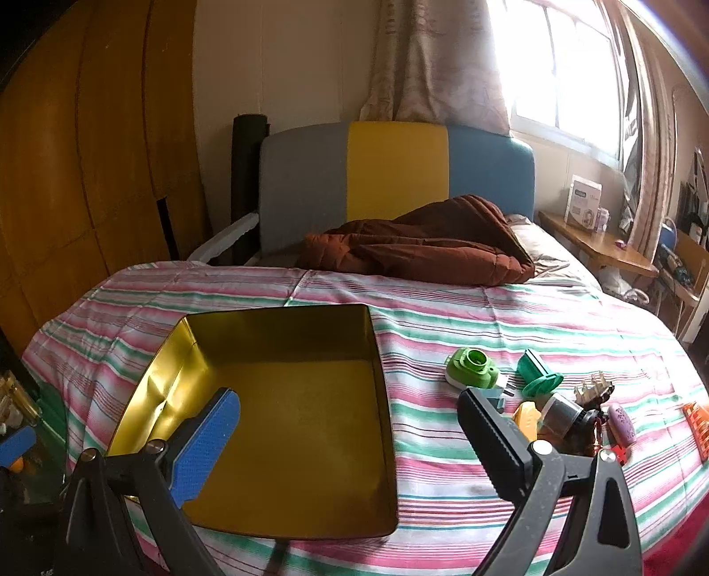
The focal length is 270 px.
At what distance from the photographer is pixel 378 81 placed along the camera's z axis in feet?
2.861

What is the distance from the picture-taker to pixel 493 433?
2.89 inches

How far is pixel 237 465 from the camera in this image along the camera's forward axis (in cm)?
23.7

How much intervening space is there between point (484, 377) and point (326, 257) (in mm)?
388

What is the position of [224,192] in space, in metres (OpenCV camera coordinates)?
(-0.683, -0.641, 1.291)

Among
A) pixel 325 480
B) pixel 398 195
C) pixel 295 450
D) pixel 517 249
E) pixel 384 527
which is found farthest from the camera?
pixel 398 195

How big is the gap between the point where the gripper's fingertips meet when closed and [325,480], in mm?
165

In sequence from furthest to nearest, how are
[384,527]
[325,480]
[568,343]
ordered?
1. [568,343]
2. [325,480]
3. [384,527]

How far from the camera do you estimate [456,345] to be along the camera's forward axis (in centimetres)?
38.0

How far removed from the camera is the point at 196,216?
1.269 meters

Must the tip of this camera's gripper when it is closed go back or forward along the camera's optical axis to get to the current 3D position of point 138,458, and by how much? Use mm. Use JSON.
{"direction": "back", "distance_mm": 76}

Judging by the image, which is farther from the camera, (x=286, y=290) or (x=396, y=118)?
(x=396, y=118)

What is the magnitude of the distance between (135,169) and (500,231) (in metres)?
1.355

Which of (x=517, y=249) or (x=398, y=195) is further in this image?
(x=398, y=195)

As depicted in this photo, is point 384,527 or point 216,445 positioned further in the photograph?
point 384,527

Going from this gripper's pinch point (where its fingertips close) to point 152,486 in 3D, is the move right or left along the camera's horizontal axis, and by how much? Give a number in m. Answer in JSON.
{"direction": "left", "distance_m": 0.052}

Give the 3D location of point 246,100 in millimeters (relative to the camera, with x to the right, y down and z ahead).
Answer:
(-516, -1048, 1003)

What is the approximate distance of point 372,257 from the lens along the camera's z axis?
53.7cm

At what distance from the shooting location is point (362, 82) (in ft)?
3.012

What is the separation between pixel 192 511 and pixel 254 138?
1304 mm

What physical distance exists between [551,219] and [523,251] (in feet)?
2.516

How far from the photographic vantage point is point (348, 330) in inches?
14.85

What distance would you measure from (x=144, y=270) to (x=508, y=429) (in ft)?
3.010

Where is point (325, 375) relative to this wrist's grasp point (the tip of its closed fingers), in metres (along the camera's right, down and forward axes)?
(-0.031, 0.049, 0.211)

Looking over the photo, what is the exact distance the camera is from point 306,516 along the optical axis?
0.195 metres

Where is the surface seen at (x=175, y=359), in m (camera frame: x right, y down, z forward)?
(-0.260, 0.076, 0.345)

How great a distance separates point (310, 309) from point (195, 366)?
0.199m
